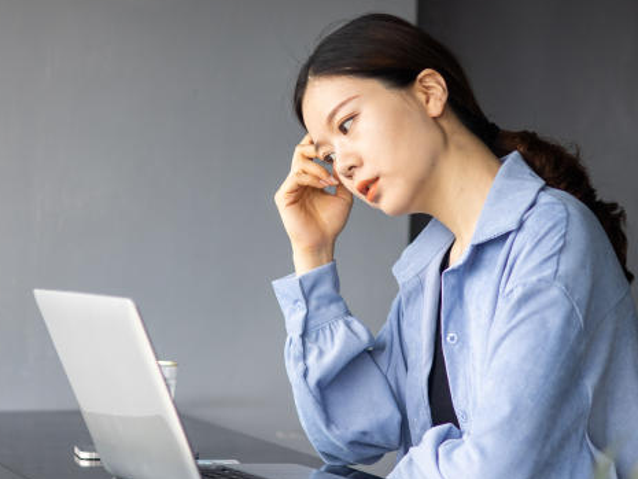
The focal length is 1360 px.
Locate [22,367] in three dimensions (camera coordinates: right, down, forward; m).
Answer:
(-0.54, 0.23, 2.50)

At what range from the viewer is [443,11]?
126 inches

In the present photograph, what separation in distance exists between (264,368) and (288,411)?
104mm

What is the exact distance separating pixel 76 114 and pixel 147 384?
1257mm

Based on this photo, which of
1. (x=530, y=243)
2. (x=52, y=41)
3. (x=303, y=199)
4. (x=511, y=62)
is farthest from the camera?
(x=511, y=62)

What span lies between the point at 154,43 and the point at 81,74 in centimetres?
16

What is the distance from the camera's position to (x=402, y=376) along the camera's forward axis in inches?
79.4

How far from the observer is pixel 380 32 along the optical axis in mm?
1900

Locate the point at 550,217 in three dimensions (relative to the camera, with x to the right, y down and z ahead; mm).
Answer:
(291, -28, 1702)

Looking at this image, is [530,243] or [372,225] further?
[372,225]

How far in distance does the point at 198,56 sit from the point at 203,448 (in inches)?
34.1

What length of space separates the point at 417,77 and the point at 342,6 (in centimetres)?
89

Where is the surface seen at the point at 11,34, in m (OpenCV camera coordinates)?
(-0.56, -0.37, 2.50)

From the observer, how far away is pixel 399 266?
6.78 ft

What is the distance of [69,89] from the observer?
254cm

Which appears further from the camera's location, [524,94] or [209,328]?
[524,94]

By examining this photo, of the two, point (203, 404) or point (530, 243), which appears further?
point (203, 404)

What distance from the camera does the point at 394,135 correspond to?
1.86 meters

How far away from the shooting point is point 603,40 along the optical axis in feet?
11.2

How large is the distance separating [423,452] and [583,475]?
0.19m

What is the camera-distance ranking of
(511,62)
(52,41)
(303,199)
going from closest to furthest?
(303,199) < (52,41) < (511,62)

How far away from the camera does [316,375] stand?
1952 mm

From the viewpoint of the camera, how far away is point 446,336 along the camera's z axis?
1.86m
